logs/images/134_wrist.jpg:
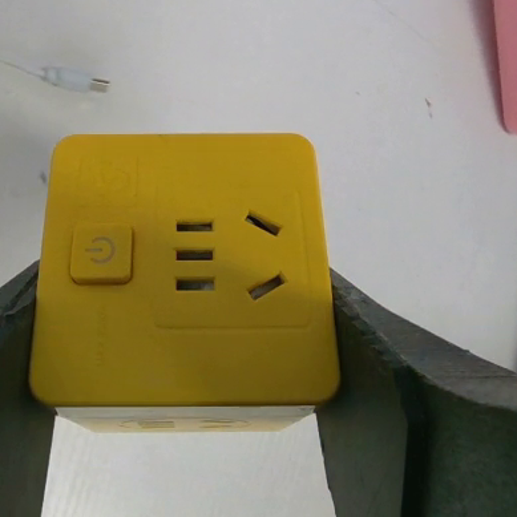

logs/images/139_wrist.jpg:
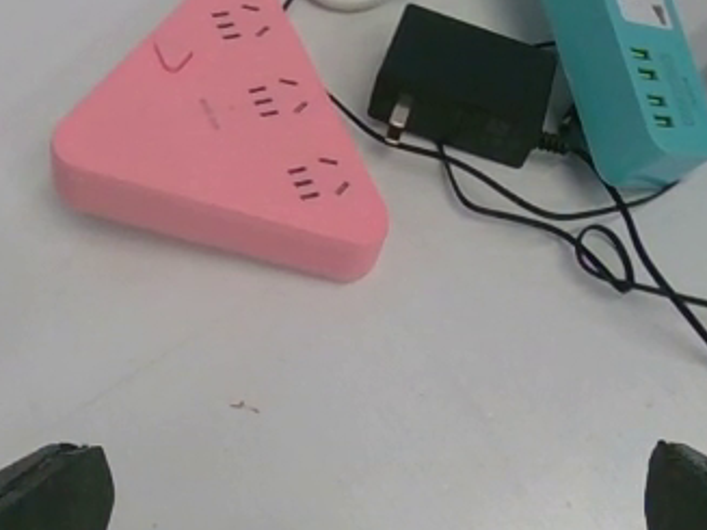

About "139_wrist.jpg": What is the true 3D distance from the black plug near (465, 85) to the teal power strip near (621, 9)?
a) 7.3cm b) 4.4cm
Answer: a
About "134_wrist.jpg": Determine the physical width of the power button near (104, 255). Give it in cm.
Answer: 1.2cm
